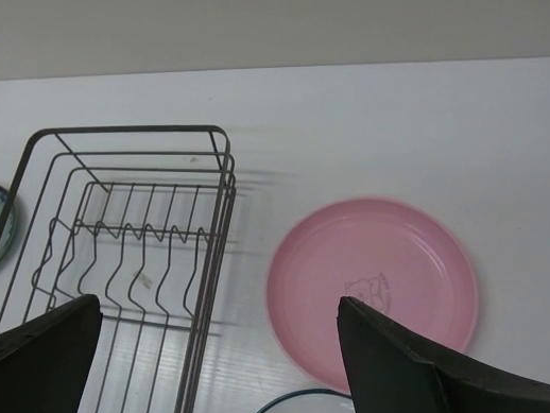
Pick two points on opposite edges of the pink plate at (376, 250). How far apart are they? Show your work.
Physical size ≈ 19.8 cm
Edge pixels: (271, 321), (465, 253)
Size in the image = √((465 − 271)² + (321 − 253)²) = 206 px
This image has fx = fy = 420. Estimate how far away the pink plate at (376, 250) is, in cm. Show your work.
Depth = focal length × physical size / size in the image = 420 × 19.8 / 206 = 40.4 cm
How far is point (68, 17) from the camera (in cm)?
54.6
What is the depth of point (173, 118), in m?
0.58
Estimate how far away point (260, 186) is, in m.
0.51
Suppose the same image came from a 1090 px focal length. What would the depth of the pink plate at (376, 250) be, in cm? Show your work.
Depth = focal length × physical size / size in the image = 1090 × 19.8 / 206 = 104.8 cm
